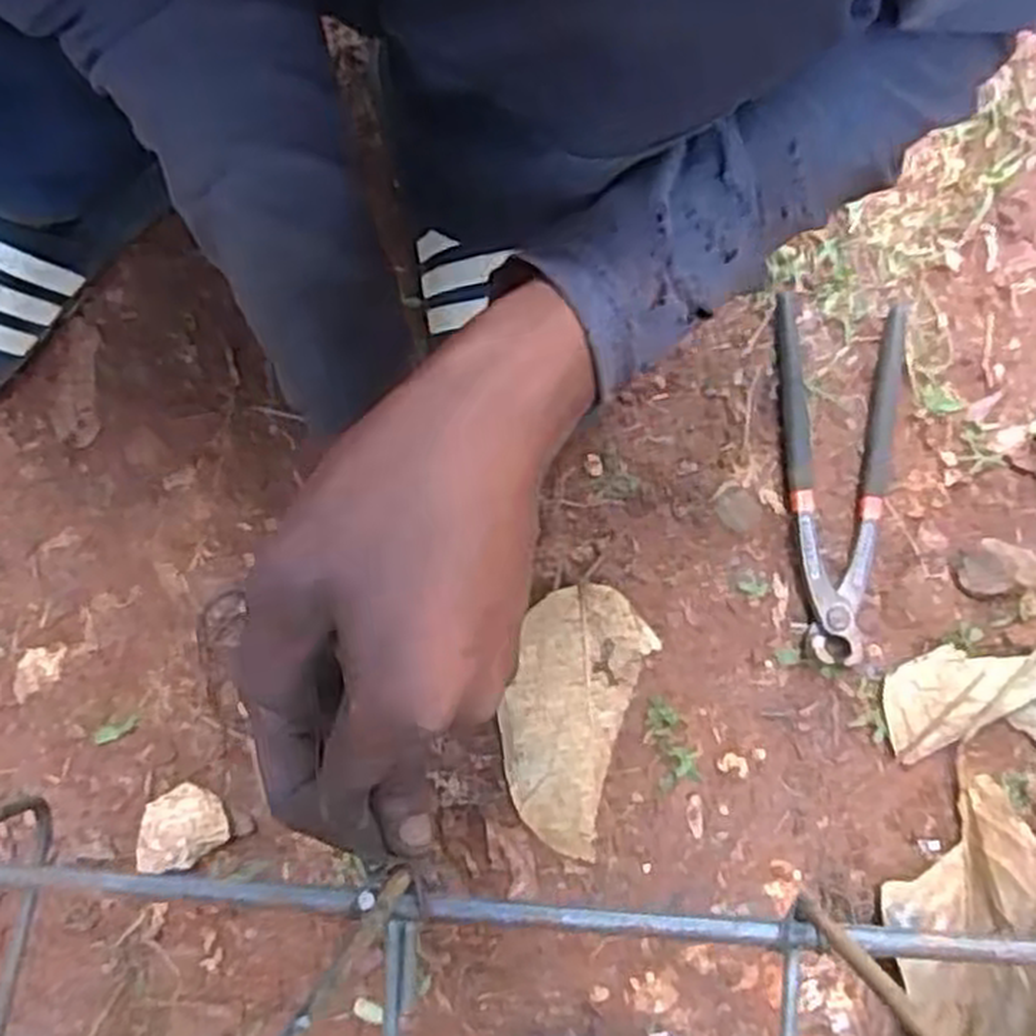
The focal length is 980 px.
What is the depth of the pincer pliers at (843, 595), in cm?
57.3
